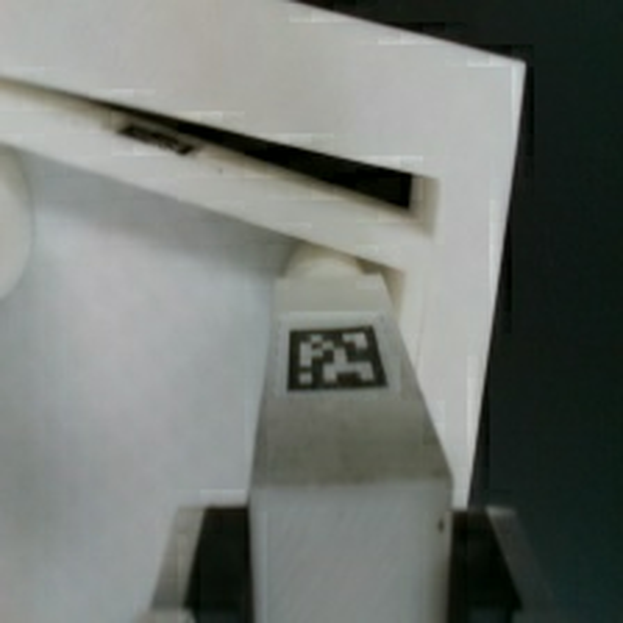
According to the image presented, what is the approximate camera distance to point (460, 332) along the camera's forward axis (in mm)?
130

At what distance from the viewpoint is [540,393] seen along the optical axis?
0.166 metres

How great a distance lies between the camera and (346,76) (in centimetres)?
11.7

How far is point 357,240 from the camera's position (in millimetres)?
125

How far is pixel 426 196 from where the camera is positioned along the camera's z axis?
0.127m

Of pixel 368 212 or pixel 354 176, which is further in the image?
pixel 354 176

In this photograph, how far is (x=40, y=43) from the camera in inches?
4.39

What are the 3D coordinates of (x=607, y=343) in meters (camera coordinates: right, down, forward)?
(0.109, 0.008, 0.164)

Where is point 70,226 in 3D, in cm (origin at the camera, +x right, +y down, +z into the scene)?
(-8.2, -1.5, 14.7)

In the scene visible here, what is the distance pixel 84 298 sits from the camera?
0.497 feet

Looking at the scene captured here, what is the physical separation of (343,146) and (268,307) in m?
0.049

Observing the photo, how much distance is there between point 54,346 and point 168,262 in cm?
4.4

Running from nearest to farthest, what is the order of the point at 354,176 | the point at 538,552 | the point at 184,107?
the point at 184,107
the point at 354,176
the point at 538,552

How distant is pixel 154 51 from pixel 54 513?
11.0 cm

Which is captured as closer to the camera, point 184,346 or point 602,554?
point 184,346

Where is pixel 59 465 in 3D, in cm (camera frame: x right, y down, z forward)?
(-9.4, 3.3, 16.1)

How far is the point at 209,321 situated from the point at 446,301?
0.262 ft

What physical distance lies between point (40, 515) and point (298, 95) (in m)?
0.133

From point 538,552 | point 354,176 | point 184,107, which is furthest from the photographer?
point 538,552

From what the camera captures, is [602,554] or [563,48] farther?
[602,554]

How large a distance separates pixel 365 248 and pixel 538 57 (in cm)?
7.3

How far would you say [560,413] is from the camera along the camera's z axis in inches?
6.61

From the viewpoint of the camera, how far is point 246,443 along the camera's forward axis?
0.532 ft
